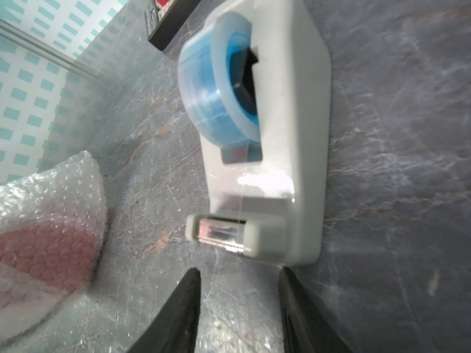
The forward offset of the bubble wrap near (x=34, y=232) from the gripper's fingertips along the approach axis is 0.069 m.
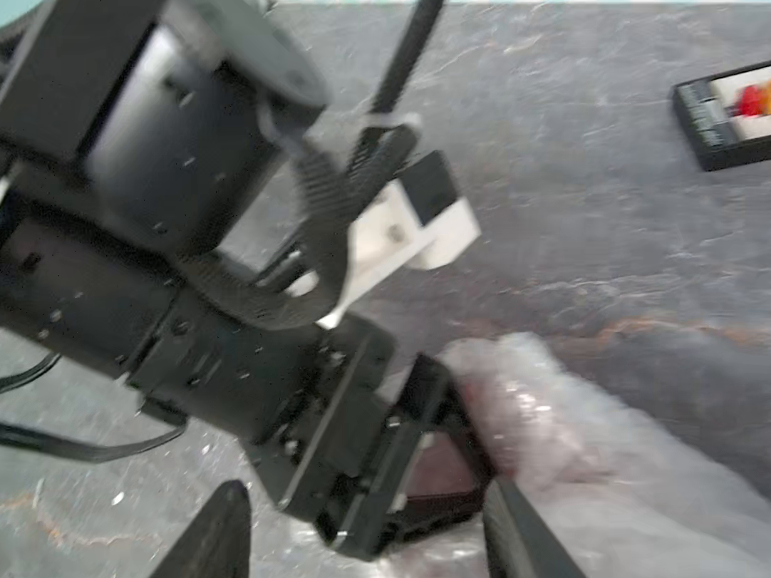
The forward offset of the black connector board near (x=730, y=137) from the gripper's fingertips along the approach axis is 0.245 m.
